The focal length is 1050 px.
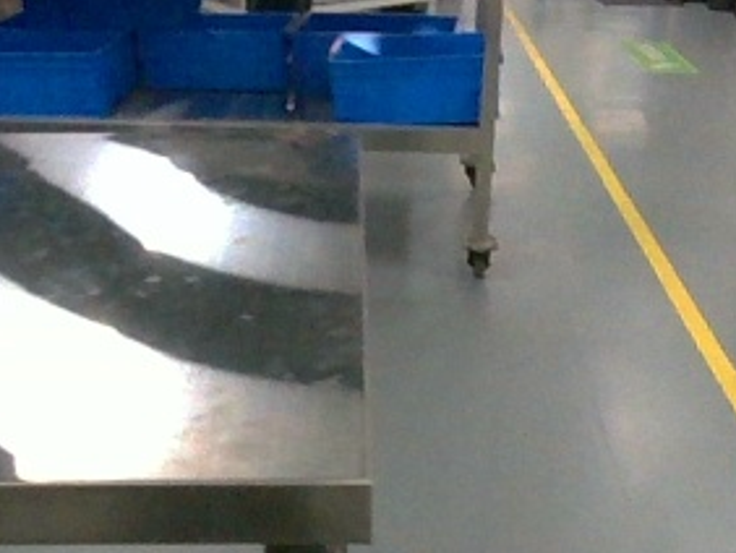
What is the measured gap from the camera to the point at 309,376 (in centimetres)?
60.3

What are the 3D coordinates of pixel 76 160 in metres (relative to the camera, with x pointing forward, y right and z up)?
(0.999, -0.270, 0.105)

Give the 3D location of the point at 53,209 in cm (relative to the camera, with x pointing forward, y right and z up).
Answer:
(87.2, -25.6, 5.2)

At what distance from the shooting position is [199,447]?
1.735 ft

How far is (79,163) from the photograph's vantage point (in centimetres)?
99.6

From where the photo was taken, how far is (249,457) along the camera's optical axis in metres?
0.52

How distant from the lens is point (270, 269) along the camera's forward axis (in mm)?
757

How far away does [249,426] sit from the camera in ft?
1.80

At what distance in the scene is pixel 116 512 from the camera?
1.649 feet

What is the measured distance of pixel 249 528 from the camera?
1.656 ft
